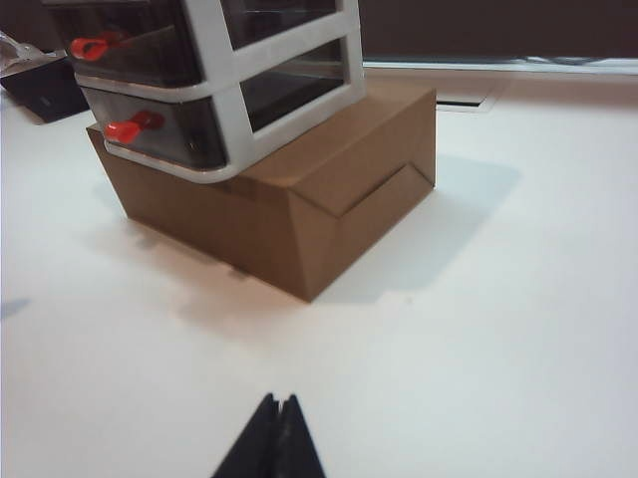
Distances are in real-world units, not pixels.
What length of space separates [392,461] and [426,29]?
1.973ft

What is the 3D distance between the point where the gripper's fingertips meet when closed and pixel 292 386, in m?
0.166

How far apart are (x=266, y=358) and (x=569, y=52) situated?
1.815ft

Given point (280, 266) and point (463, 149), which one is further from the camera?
point (463, 149)

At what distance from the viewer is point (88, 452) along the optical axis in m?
0.239

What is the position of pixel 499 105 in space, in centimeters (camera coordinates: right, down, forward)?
(20.7, -15.7, 53.8)

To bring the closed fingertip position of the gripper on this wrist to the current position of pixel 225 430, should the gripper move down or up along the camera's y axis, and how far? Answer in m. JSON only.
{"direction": "down", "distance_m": 0.064}

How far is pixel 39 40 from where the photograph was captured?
1.149m

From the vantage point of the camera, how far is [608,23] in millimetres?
537

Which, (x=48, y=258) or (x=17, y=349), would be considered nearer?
(x=17, y=349)

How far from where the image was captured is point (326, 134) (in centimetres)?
31.0

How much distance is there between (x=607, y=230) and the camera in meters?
0.329

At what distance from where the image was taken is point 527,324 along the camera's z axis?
269 mm

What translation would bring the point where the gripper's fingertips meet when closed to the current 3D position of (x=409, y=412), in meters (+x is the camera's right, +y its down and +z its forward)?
(0.052, 0.052, 0.137)

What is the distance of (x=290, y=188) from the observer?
257mm

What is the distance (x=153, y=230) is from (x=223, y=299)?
0.133 meters

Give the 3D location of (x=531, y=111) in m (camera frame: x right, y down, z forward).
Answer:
(0.234, -0.143, 0.514)

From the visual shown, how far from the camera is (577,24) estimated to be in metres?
0.553

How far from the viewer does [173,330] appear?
304mm

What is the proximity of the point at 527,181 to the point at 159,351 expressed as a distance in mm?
324

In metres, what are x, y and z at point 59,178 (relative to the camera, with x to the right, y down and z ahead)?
(-0.311, -0.069, 0.534)

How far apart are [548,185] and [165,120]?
308 mm

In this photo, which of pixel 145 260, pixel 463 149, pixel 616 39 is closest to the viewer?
pixel 145 260

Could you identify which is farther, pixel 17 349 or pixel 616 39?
pixel 616 39

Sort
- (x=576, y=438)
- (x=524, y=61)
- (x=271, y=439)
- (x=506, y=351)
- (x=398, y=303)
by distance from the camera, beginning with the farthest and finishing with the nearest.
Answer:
(x=524, y=61) → (x=398, y=303) → (x=506, y=351) → (x=576, y=438) → (x=271, y=439)

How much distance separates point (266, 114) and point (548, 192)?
24.2 centimetres

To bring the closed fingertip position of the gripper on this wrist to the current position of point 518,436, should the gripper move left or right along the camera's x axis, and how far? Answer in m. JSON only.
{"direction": "right", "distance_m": 0.100}
